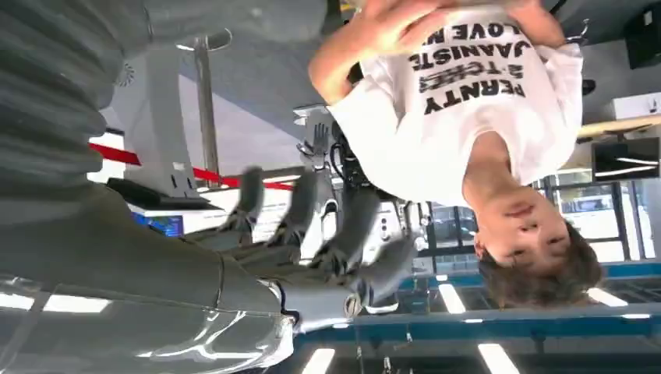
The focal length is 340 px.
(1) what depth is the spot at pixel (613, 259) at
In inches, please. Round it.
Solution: 193 inches
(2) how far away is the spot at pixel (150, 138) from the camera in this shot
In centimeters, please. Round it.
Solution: 119 centimeters
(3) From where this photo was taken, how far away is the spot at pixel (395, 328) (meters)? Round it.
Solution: 3.96 meters
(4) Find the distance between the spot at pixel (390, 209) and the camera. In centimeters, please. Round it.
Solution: 194 centimeters
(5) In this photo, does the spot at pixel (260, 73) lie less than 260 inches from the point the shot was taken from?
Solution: yep
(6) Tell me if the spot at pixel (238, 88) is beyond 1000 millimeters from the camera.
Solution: yep
